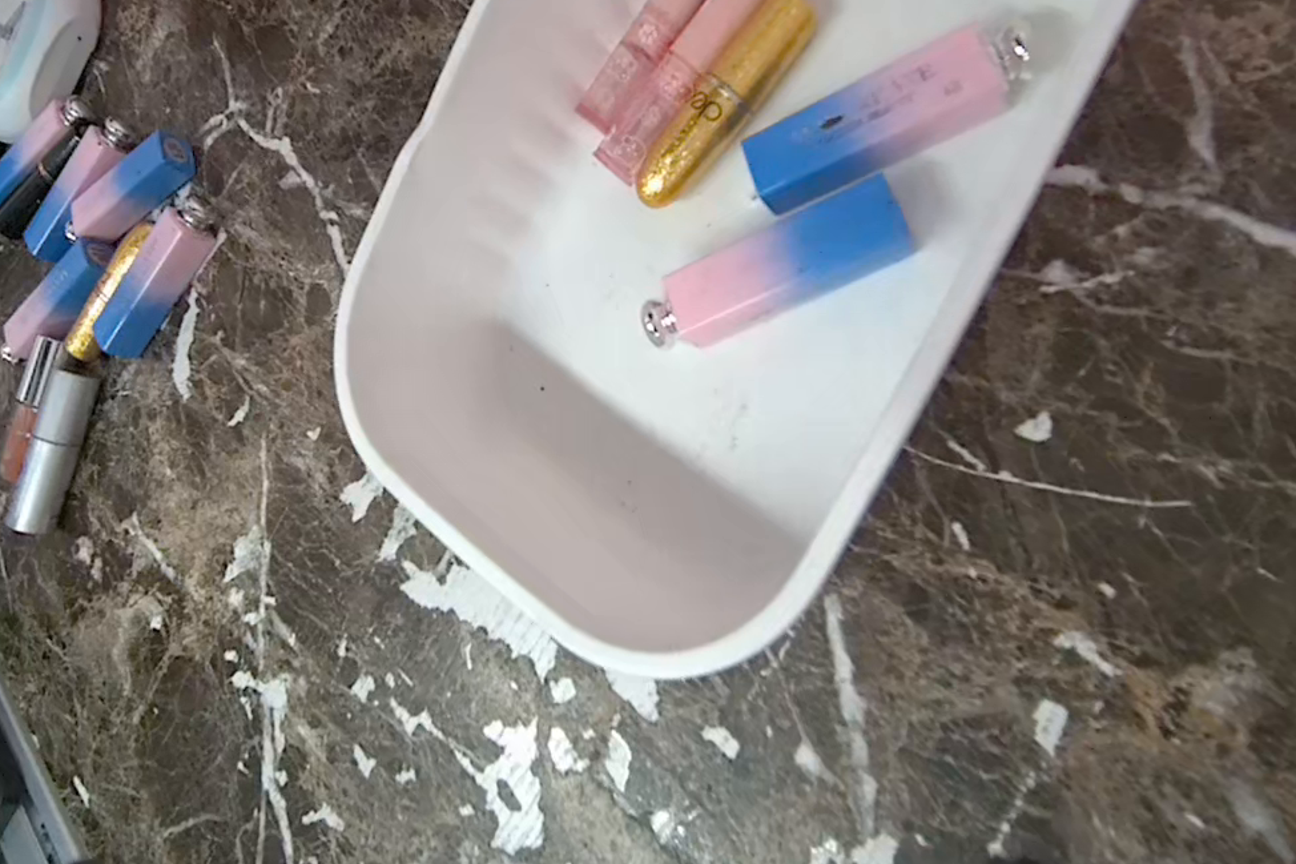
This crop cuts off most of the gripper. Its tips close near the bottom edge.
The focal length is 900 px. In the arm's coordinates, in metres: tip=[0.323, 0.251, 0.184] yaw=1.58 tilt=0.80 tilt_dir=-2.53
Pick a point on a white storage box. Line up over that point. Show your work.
White storage box: pixel (657, 638)
Spot straight below the gripper: (875, 617)
Error right in the image: about -0.039 m
Error up in the image: about -0.001 m
Image right, in the arm's axes = (cos(yaw), sin(yaw)) = (cos(1.58), sin(1.58)) = (-0.009, 1.000)
Image up, in the arm's axes = (-sin(yaw), cos(yaw)) = (-1.000, -0.009)
Move = error right * image right + error up * image up = -0.039 * (-0.009, 1.000) + (-0.001) * (-1.000, -0.009) = (0.001, -0.039) m
Goal = tip + move = (0.323, 0.251) + (0.001, -0.039) = (0.324, 0.212) m
Length of the move = sqrt(0.001^2 + (-0.039)^2) = 0.039 m
Lined up already (within 0.02 m)? 0.039 >= 0.02, so no
